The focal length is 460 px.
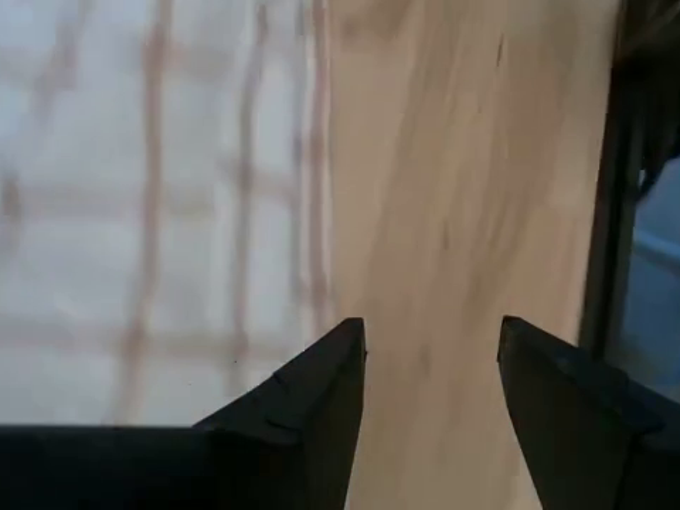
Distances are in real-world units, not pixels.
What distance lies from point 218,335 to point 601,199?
183 millimetres

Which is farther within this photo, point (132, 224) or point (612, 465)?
point (132, 224)

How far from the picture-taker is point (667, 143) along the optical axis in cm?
19.3

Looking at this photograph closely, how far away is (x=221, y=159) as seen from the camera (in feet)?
0.678

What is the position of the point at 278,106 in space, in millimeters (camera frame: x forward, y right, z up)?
(211, -27, 67)

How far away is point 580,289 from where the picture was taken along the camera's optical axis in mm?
198

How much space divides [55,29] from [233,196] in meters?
0.112

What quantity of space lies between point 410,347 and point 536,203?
0.088 m

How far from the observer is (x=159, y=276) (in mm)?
197

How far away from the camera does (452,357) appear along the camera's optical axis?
0.192 meters

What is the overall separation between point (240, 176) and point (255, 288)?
5.0cm

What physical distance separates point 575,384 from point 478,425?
0.435 ft

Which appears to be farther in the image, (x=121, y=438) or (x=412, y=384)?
(x=412, y=384)

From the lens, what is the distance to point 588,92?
0.215 m

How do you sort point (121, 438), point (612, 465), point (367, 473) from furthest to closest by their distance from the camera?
point (367, 473), point (612, 465), point (121, 438)

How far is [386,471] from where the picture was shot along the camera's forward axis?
184mm

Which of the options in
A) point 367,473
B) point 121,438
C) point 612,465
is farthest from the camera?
point 367,473

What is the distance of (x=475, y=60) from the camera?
0.217m

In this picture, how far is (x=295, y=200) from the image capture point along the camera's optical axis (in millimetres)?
204

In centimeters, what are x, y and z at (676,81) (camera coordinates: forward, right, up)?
(17.6, 13.8, 7.1)

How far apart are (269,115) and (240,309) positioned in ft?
0.288

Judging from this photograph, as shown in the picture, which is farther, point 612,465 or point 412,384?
point 412,384

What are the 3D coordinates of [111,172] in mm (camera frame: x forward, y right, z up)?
(205, -98, 36)
